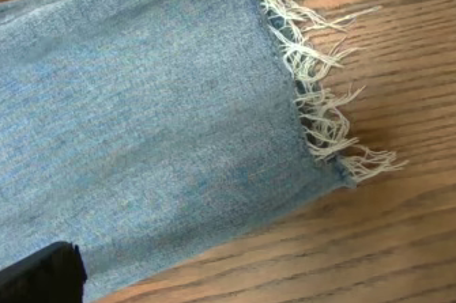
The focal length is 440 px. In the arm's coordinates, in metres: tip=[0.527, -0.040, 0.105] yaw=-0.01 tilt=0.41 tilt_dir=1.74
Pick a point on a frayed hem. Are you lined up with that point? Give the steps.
Frayed hem: pixel (365, 162)
Spot straight below the gripper: (306, 176)
Error right in the picture ≈ 0.027 m
Error up in the picture ≈ 0.007 m
Picture right, in the arm's axes = (cos(yaw), sin(yaw)) = (cos(-0.01), sin(-0.01)) = (1.000, -0.010)
Picture up, in the arm's axes = (-sin(yaw), cos(yaw)) = (0.010, 1.000)
Move = error right × picture right + error up × picture up = 0.027 × (1.000, -0.010) + 0.007 × (0.010, 1.000) = (0.027, 0.007) m
New position = tip + move = (0.527, -0.040) + (0.027, 0.007) = (0.554, -0.033) m
Length of the move = √(0.027² + 0.007²) = 0.028 m
Lined up (within 0.02 m)? 0.028 ≥ 0.02, so no
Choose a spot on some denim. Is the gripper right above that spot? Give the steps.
Denim: pixel (78, 118)
Spot straight below the gripper: (306, 176)
Error right in the picture ≈ -0.110 m
Error up in the picture ≈ 0.025 m
Picture right, in the arm's axes = (cos(yaw), sin(yaw)) = (cos(-0.01), sin(-0.01)) = (1.000, -0.010)
Picture up, in the arm's axes = (-sin(yaw), cos(yaw)) = (0.010, 1.000)
Move = error right × picture right + error up × picture up = -0.110 × (1.000, -0.010) + 0.025 × (0.010, 1.000) = (-0.110, 0.026) m
New position = tip + move = (0.527, -0.040) + (-0.110, 0.026) = (0.417, -0.014) m
Length of the move = √((-0.110)² + 0.026²) = 0.113 m
Lined up (within 0.02 m)? 0.113 ≥ 0.02, so no
